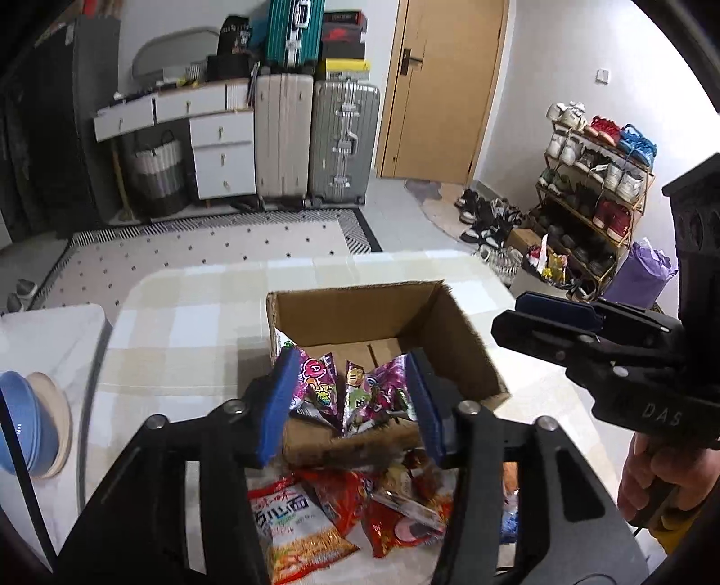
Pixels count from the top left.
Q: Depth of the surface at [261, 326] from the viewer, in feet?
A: 1.3 ft
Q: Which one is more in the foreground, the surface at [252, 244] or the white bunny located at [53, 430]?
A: No white bunny visible
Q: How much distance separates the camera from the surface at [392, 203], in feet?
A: 6.5 ft
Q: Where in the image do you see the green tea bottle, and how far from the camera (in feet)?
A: No green tea bottle visible
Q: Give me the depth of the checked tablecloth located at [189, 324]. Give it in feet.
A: 1.2 ft
